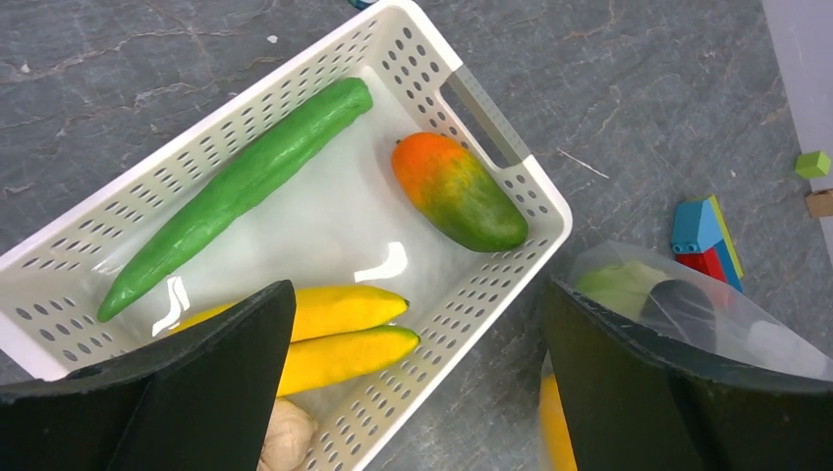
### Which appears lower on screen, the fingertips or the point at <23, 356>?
The point at <23, 356>.

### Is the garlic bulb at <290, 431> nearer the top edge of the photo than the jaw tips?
No.

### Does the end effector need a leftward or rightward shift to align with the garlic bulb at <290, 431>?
Left.

